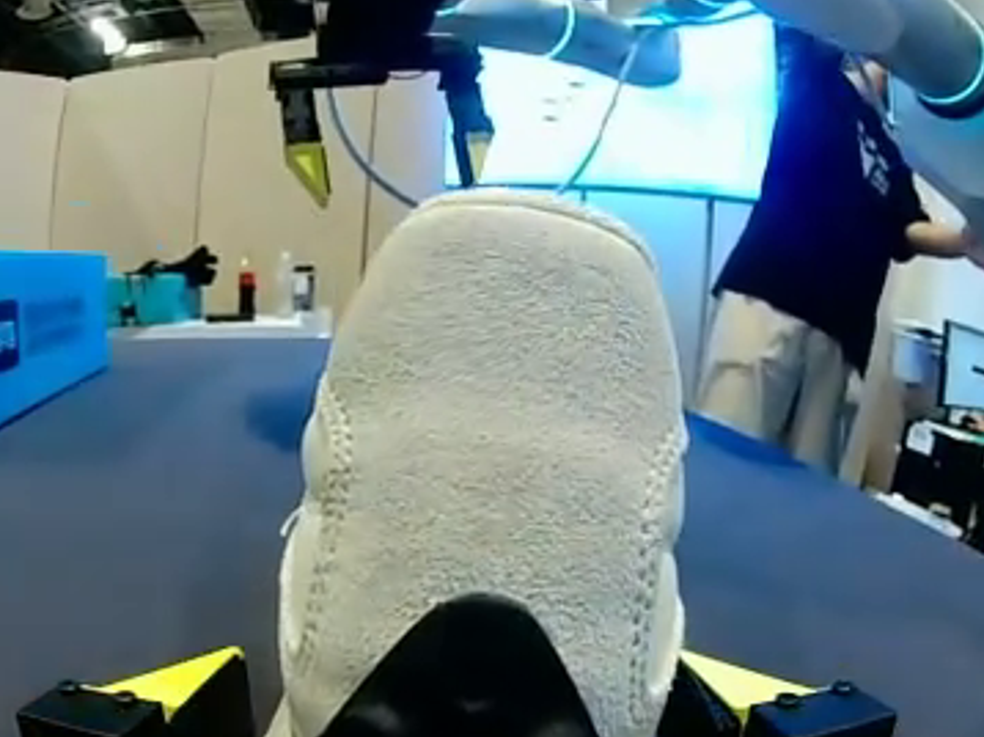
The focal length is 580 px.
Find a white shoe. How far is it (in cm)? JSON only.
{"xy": [493, 446], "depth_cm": 6.1}
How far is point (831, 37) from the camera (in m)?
0.33
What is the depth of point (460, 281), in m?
0.07
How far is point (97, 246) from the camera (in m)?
2.17
